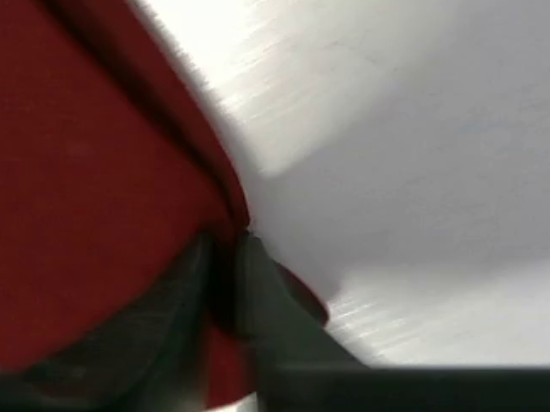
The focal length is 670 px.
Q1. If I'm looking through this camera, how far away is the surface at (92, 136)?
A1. 14.5 centimeters

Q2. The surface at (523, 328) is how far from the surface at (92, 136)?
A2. 10.4 centimeters

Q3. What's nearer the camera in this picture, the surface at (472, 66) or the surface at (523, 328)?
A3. the surface at (472, 66)

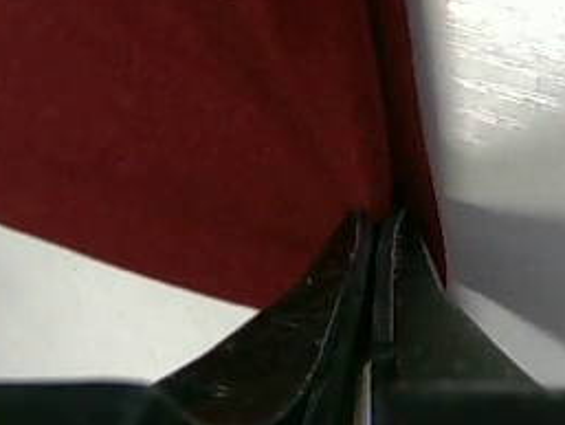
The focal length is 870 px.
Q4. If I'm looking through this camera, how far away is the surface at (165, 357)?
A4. 23.6 centimeters

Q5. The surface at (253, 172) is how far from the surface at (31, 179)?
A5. 8.3 centimeters

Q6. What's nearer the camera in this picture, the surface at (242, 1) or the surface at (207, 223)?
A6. the surface at (242, 1)

